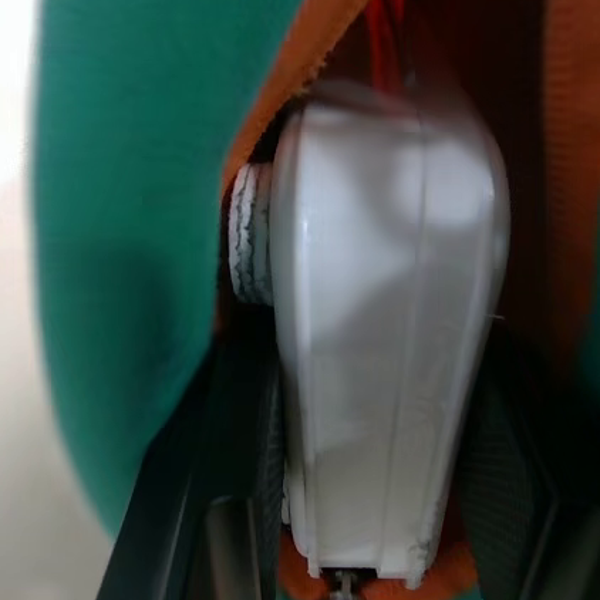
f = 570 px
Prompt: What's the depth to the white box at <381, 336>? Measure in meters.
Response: Maybe 0.066 meters.

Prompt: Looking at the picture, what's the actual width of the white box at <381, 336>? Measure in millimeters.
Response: Something like 25 millimeters.

